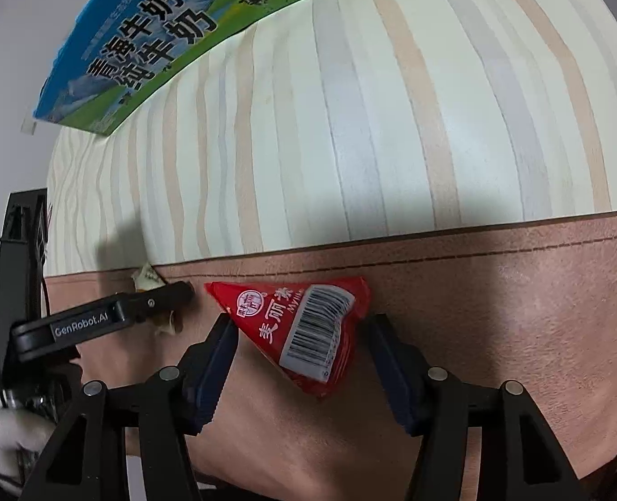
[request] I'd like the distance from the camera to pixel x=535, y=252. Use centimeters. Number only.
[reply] 8.6
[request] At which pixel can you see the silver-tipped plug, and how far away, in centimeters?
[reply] no silver-tipped plug in view
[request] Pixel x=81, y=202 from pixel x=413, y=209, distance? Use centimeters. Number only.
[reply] 33.4
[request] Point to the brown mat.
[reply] x=528, y=325
